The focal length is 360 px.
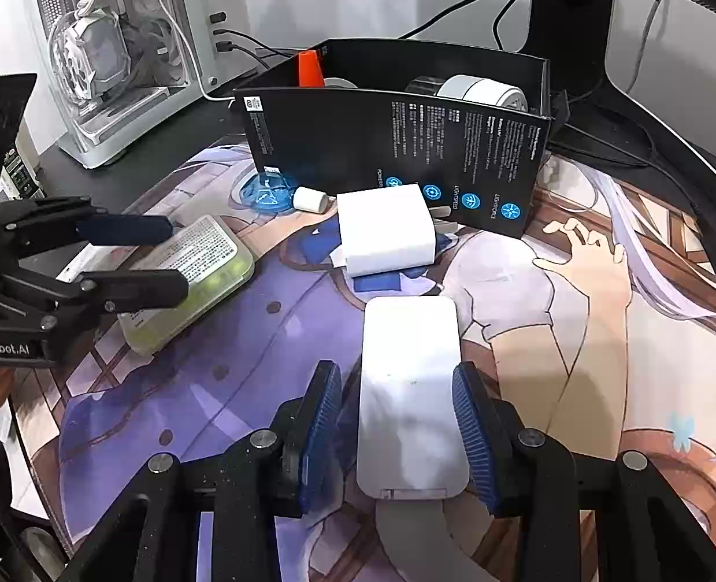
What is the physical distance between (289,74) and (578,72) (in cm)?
30.1

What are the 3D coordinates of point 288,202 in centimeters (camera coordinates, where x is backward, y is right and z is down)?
(-20.8, -4.3, -5.3)

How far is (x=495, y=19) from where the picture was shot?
1.256 feet

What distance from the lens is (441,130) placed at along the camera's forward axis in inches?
5.88

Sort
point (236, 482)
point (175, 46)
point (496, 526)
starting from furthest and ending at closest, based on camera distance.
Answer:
point (175, 46) → point (496, 526) → point (236, 482)

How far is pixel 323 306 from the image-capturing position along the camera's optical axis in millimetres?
166

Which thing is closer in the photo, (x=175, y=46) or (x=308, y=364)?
(x=308, y=364)

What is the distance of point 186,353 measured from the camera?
15.9 centimetres

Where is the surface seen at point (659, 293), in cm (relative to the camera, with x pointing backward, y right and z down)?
(-14.3, 16.4, 0.2)

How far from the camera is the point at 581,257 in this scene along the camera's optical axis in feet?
0.541

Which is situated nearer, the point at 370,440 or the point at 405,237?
the point at 370,440

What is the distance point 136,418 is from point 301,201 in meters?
0.149

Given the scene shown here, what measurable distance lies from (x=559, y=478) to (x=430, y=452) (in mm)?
61

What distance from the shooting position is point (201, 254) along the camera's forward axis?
0.571ft

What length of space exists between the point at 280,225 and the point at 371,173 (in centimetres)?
6.2

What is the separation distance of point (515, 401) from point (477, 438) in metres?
0.054

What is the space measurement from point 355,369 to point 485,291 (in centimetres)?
7.1

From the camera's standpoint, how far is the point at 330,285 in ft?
0.569

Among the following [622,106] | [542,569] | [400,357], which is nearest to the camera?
[542,569]

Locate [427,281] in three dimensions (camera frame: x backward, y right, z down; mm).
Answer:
(-168, 33, -5)

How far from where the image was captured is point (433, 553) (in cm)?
9.6

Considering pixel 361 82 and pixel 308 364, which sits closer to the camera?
pixel 308 364

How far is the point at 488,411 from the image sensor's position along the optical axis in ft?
0.286
